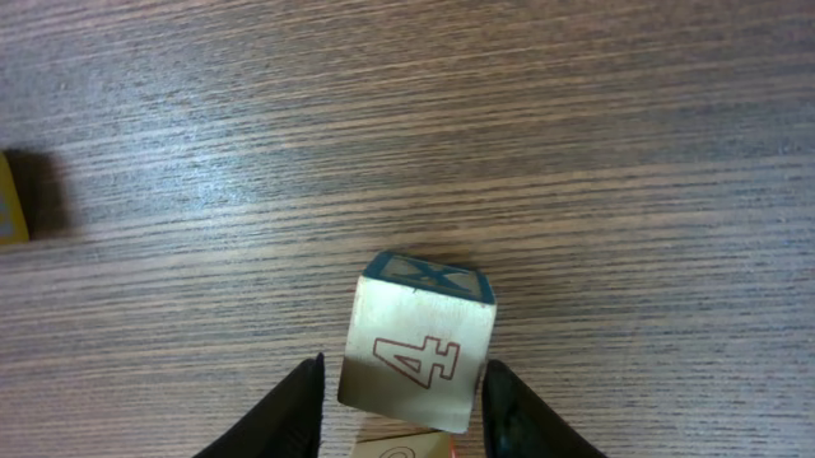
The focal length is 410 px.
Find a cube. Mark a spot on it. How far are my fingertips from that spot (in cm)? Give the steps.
Where the fingertips would meet: at (402, 379), depth ≈ 9.5 cm
Cube: at (423, 316), depth ≈ 8.6 cm
Ahead = object depth - fingertip depth = 8.6 - 9.5 = -0.9 cm
Right of the fingertips ≈ 0.4 cm
Down from the fingertips ≈ -1.6 cm
Total distance = sqrt(ahead^2 + right^2 + down^2) = sqrt((-0.9)^2 + 0.4^2 + (-1.6)^2) = 1.9 cm
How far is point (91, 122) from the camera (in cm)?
12.2
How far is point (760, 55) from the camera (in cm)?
9.9
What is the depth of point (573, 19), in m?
0.103
